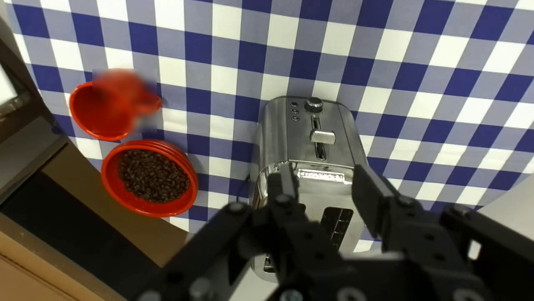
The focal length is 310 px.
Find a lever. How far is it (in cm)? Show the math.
Position in the image: (323, 137)
Edge pixels: (311, 135), (335, 138)
Size in the image = sqrt((335 - 311)^2 + (138 - 135)^2) = 24 px
True size ≈ 2.9 cm
Depth = focal length * true size / size in the image = 310 * 2.9 / 24 = 37.5 cm
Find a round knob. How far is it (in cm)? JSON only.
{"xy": [313, 104], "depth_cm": 44.0}
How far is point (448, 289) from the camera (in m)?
0.074
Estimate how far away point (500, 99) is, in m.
0.481
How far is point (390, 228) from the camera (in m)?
0.114
